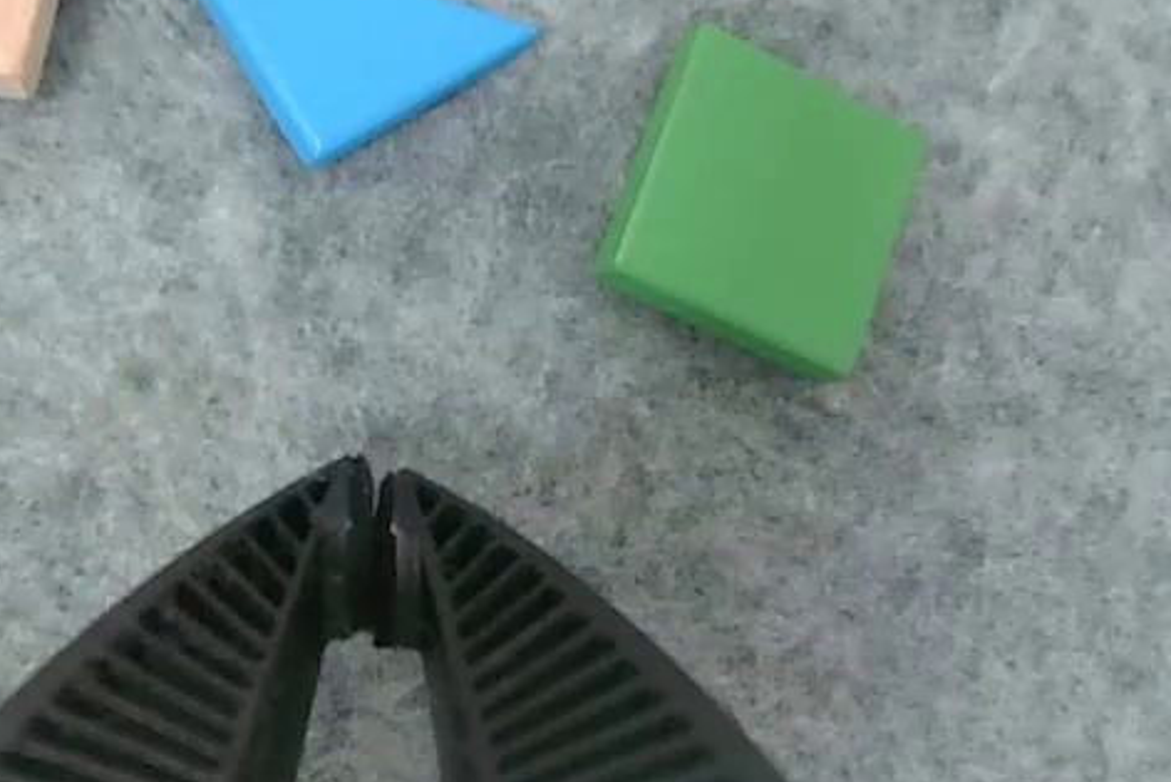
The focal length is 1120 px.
Operator: Which side edge of the frame is the green square closest to: left or right?
Robot: right
Operator: From which side of the photo should a sideways-moving cover start so that the green square stays visible longer than the light blue triangle, right or left?
Robot: left
